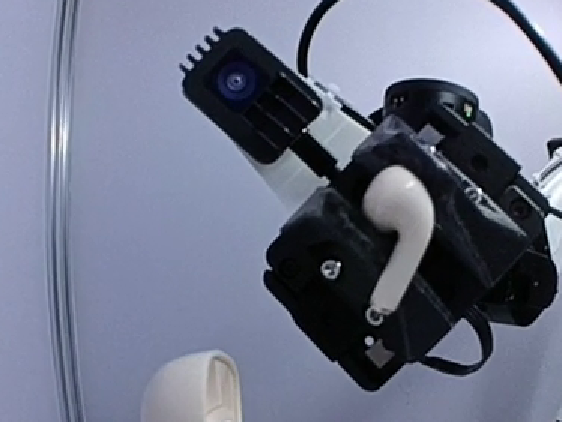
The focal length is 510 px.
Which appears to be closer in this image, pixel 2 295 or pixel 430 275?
pixel 430 275

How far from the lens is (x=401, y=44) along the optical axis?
2.359 ft

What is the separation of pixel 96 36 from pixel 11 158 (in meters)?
0.268

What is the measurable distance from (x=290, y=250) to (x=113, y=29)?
79.3 centimetres

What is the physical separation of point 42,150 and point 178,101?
0.830 feet

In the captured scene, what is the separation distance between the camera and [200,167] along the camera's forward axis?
0.783 metres

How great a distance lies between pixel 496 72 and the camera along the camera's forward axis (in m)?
0.684

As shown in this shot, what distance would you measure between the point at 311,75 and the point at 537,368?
0.546 meters

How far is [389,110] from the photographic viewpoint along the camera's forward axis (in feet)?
0.896

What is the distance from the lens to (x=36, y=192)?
79.8 cm

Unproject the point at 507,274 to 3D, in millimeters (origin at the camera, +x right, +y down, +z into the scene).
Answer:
(127, 34, 267)

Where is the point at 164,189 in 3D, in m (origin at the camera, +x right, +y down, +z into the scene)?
(-0.184, -0.034, 0.797)

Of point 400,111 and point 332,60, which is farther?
point 332,60

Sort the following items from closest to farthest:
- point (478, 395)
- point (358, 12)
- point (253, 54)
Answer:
point (253, 54), point (478, 395), point (358, 12)

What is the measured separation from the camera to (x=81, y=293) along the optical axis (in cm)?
82.8

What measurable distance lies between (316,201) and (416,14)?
0.648 meters

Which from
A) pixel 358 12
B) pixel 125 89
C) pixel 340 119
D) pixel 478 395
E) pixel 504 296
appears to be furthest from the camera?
pixel 125 89

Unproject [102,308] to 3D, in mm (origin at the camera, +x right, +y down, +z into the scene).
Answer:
(-301, 160, 817)

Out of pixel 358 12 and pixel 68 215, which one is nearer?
pixel 358 12

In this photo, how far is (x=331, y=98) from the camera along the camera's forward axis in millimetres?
218

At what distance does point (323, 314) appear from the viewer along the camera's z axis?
186mm

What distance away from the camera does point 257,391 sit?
748 millimetres

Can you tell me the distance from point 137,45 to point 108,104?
11.0 cm
